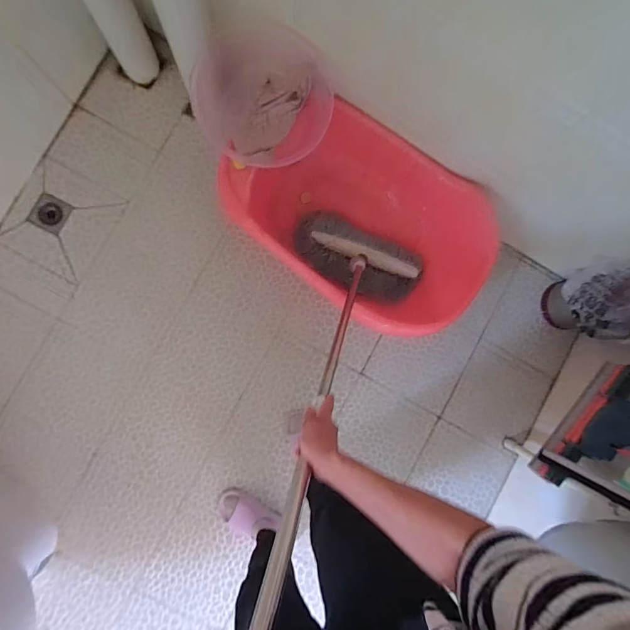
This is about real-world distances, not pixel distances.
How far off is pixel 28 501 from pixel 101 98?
1.246m

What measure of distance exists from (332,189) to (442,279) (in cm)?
43.7

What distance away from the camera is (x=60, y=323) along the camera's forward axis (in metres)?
1.176

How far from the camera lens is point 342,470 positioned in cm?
50.3

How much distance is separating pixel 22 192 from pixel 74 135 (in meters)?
0.238

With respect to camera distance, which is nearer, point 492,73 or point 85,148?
point 492,73

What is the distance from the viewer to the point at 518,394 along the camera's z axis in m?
1.328

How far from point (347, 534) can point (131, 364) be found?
847 mm

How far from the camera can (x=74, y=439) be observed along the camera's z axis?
115.3cm

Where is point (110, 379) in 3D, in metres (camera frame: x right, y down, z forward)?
(-0.640, 0.204, 1.182)

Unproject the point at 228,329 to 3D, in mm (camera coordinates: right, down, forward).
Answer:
(-279, 47, 1212)

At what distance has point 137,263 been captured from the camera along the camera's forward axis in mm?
1210

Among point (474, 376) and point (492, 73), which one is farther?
point (474, 376)

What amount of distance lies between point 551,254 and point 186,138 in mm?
1273

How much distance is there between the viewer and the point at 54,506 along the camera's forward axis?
44.53 inches

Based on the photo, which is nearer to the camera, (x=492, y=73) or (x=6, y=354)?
(x=492, y=73)

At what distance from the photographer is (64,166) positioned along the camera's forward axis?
119.8 centimetres

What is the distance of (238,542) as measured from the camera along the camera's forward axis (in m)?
1.194

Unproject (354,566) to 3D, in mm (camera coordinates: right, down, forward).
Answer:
(67, 421, 630)

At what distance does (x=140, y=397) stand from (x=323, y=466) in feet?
2.831

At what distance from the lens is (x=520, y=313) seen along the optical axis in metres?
1.337
